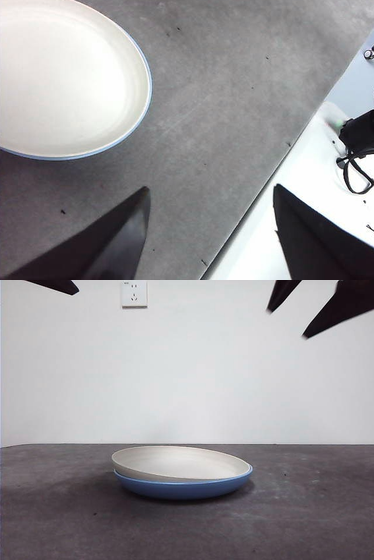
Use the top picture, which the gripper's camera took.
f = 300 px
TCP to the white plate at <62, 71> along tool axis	22.6 centimetres
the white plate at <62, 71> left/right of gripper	left
